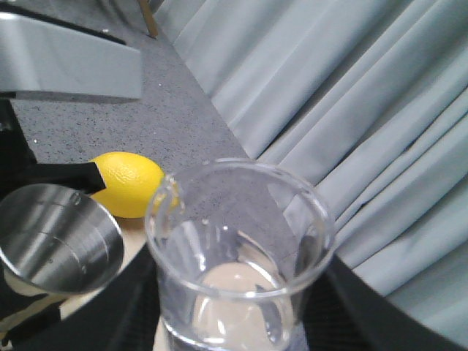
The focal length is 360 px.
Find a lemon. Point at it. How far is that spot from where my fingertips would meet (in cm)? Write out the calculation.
Where the fingertips would meet: pixel (238, 264), depth ≈ 11.7 cm
Lemon: pixel (132, 177), depth ≈ 34.7 cm
Forward = object depth - fingertip depth = 34.7 - 11.7 = 23.0 cm
Right of the fingertips ≈ -10.1 cm
Down from the fingertips ≈ -2.3 cm
Total distance = √(forward² + right² + down²) = √(23.0² + (-10.1)² + (-2.3)²) = 25.2 cm
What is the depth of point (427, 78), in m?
0.564
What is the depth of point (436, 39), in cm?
54.2
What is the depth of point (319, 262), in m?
0.096
